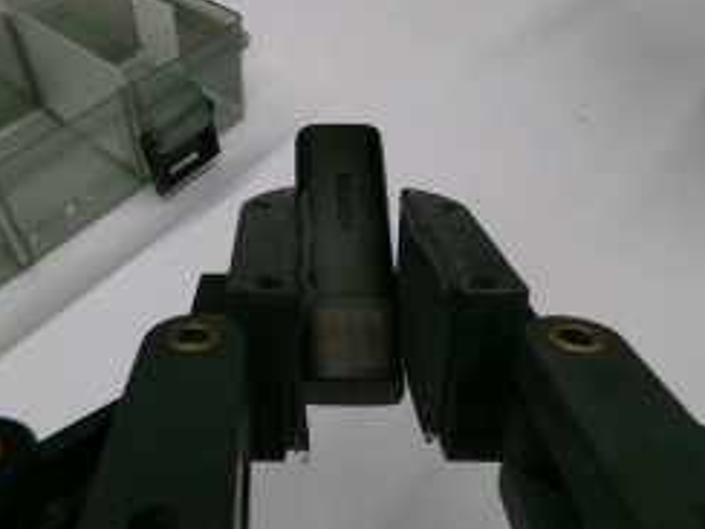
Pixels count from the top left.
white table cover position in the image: (631,85)
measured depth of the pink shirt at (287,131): Not visible.
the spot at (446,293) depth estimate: 8.0 cm.
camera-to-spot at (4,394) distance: 16.0 cm.
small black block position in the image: (351,255)
